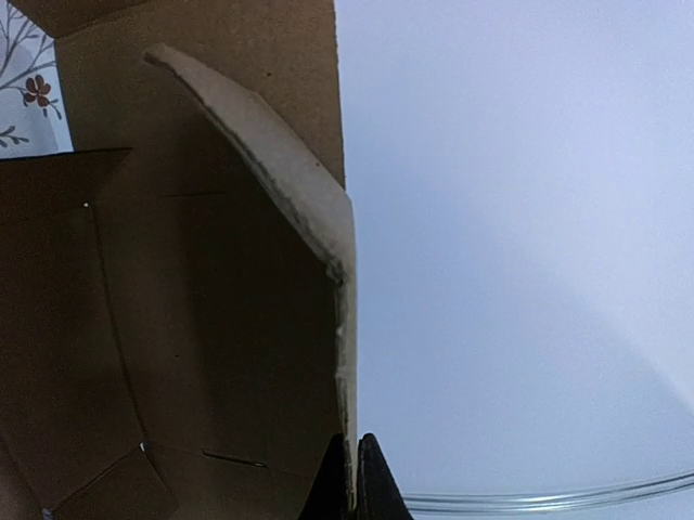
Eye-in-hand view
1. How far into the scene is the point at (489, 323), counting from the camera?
51.5 cm
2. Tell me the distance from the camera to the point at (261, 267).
10.9 cm
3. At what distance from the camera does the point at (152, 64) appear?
8.7 cm
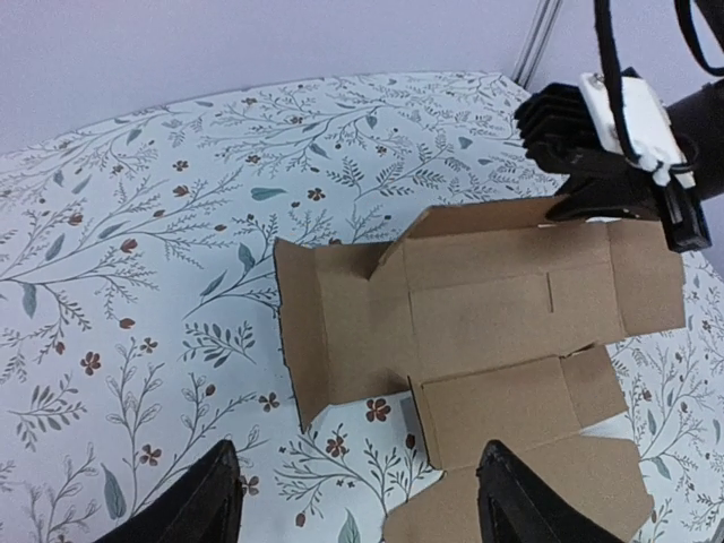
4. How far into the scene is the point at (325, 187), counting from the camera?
35.7 cm
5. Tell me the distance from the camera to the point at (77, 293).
24.4 cm
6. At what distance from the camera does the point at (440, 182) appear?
38.9 cm
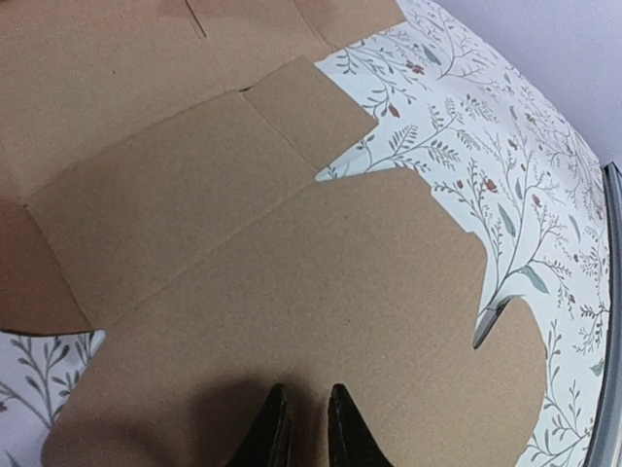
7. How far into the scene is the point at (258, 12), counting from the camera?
16.4 cm
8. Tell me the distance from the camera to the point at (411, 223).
14.9 cm
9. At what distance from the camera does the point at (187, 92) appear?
14.0 cm
